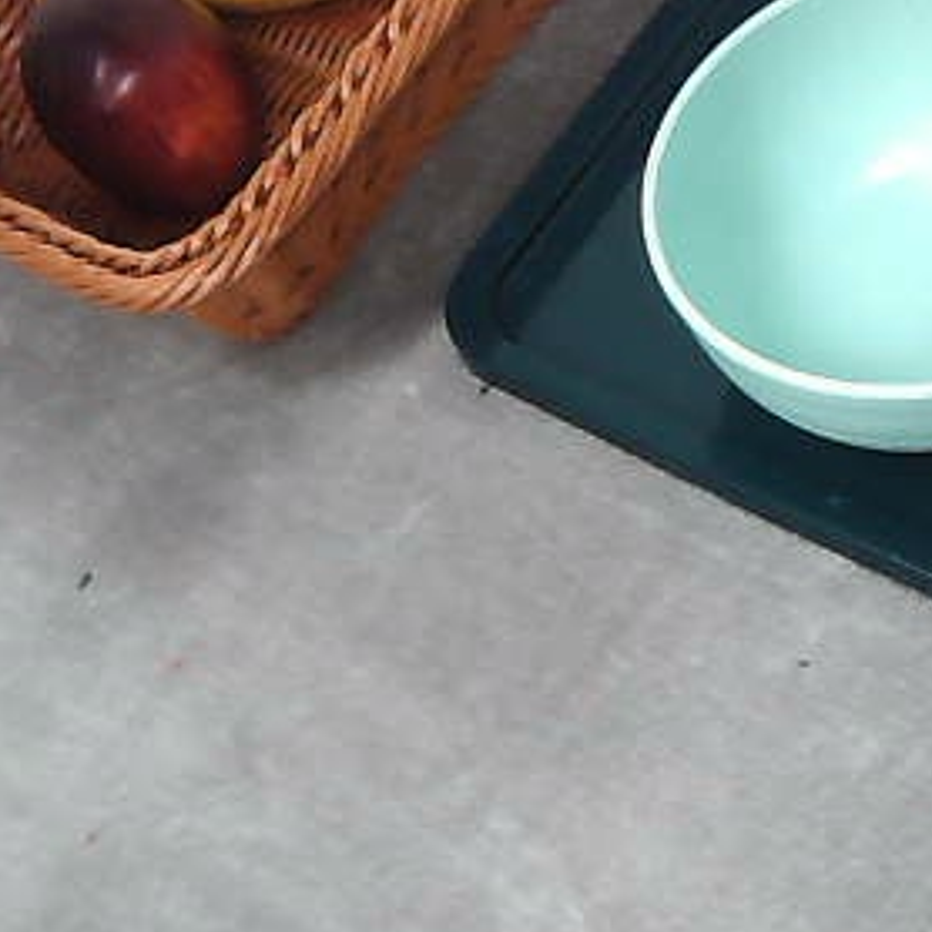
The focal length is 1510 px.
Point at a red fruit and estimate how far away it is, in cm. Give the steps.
Pixel: (135, 75)
Edges: (78, 162), (211, 15)
Size in the image = sqrt((211 - 78)^2 + (162 - 15)^2) = 198 px
Actual size ≈ 5.4 cm
Distance = focal length * actual size / size in the image = 1510 * 5.4 / 198 = 41.2 cm
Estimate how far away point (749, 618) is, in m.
0.35
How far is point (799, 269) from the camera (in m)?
0.37
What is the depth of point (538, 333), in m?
0.40
